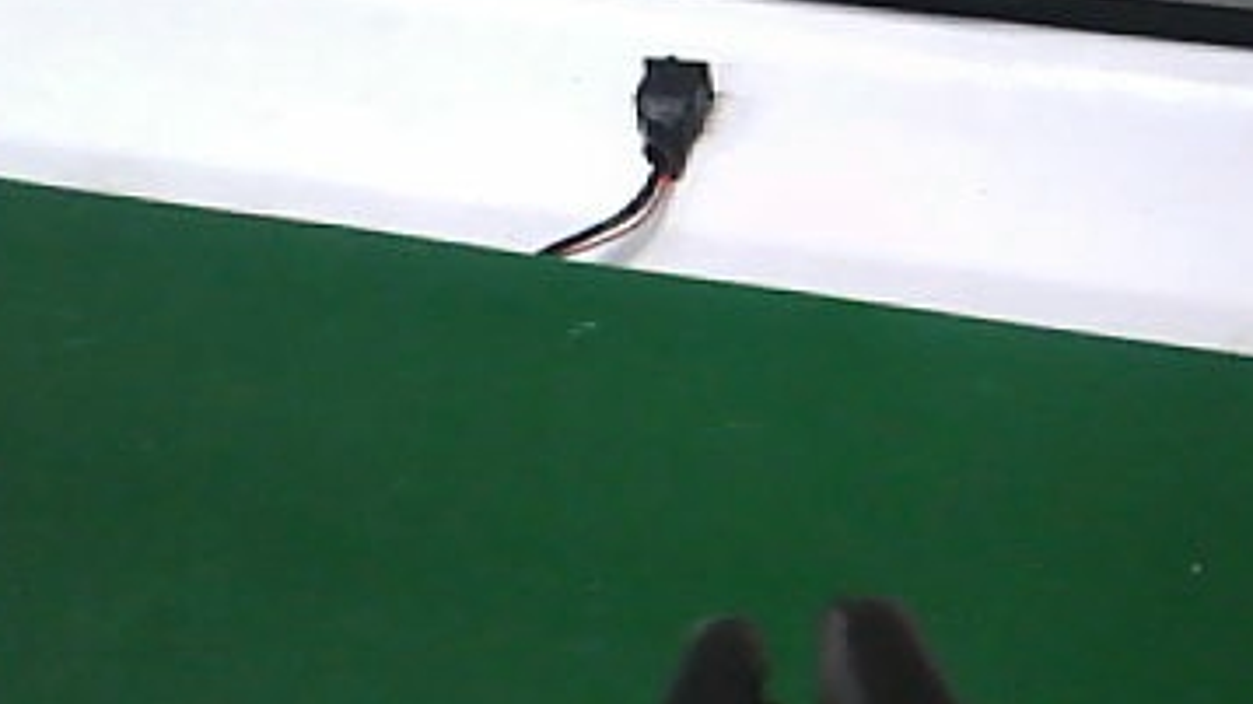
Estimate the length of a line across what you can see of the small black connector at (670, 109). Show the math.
Real size ≈ 3.4 cm
Edge pixels: (654, 164), (685, 60)
Size in the image = √((685 − 654)² + (164 − 60)²) = 109 px
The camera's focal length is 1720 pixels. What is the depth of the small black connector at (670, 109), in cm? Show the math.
Depth = focal length × real size ÷ size in the image = 1720 × 3.4 ÷ 109 = 53.7 cm
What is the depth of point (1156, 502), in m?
0.340
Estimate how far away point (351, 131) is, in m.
0.534
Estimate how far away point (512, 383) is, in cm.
37.3
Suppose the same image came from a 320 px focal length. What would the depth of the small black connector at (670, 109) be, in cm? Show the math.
Depth = focal length × real size ÷ size in the image = 320 × 3.4 ÷ 109 = 10.0 cm
